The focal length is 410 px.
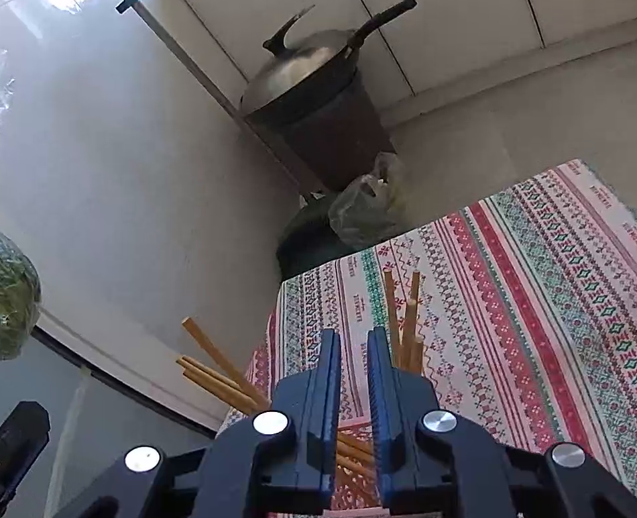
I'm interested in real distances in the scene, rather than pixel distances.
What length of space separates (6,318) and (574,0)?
1.25 meters

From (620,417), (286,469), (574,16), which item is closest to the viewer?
(286,469)

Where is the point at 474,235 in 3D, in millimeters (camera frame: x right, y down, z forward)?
(178, -26, 450)

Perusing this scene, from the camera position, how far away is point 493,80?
39.70 inches

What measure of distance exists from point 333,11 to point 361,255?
727 mm

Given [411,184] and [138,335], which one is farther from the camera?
[411,184]

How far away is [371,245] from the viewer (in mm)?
835

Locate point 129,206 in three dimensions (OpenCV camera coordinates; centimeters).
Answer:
(-32.4, -8.7, 65.3)

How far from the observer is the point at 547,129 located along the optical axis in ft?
2.77

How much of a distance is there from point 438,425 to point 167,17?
107.7 centimetres

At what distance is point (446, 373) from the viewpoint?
1.214 feet

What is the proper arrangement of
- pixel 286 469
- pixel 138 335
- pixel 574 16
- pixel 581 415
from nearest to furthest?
pixel 286 469 → pixel 581 415 → pixel 138 335 → pixel 574 16

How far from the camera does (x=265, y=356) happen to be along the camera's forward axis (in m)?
0.55

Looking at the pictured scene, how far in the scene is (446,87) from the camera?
3.451 ft

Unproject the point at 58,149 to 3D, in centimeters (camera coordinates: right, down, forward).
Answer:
(-40.8, -16.4, 53.5)

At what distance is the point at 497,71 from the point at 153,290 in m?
1.02

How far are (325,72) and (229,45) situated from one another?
409 mm

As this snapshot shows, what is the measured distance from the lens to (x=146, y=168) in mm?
706

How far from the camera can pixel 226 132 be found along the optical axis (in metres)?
0.96

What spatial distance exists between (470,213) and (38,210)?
580 mm

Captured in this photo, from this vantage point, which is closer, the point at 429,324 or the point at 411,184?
the point at 429,324

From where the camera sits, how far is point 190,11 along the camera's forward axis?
0.94 meters

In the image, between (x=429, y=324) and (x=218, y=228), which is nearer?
(x=429, y=324)
